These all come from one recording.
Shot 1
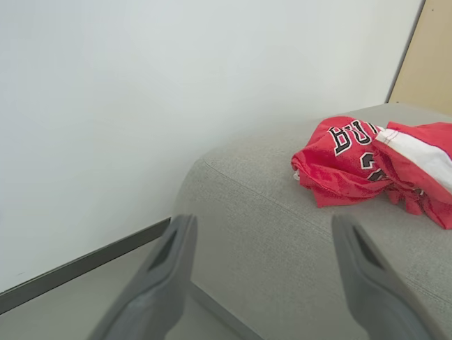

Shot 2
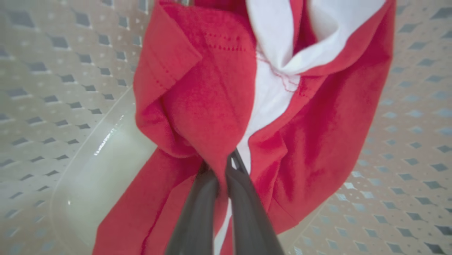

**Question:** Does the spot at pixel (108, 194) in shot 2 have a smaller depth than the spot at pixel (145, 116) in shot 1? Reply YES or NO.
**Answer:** YES.

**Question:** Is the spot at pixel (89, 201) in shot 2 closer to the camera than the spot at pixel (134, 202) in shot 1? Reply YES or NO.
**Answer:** YES.

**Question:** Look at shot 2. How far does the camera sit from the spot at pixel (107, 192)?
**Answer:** About 5.5 inches.

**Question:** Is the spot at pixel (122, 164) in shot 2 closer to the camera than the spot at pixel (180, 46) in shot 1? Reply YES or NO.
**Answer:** YES.

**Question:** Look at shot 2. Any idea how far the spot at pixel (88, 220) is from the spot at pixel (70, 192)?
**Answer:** About 1.1 inches.

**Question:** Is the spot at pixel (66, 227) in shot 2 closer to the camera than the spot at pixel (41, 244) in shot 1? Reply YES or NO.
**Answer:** YES.

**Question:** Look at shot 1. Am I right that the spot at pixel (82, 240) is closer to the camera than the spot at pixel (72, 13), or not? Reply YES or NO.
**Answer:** NO.

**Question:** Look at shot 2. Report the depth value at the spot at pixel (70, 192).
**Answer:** About 5.3 inches.

